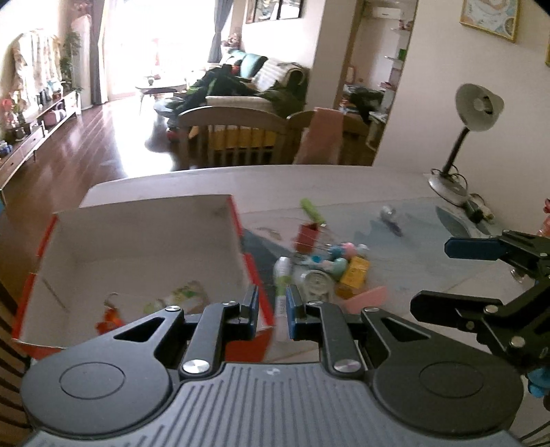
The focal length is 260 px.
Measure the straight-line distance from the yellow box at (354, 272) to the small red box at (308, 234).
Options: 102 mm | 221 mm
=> 102 mm
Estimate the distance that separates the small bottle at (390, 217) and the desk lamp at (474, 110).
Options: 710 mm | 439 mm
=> 439 mm
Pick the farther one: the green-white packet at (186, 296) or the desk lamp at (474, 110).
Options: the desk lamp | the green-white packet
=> the desk lamp
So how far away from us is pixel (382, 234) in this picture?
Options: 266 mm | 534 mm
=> 534 mm
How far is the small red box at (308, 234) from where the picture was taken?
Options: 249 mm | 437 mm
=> 437 mm
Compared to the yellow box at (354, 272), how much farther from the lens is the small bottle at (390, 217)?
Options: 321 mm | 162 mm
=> 162 mm
